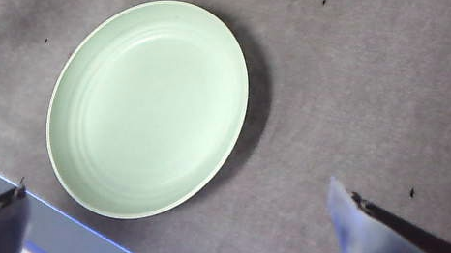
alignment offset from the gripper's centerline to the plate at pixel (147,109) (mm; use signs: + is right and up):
[-32, -68]
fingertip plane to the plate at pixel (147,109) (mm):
256
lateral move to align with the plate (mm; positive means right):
-32
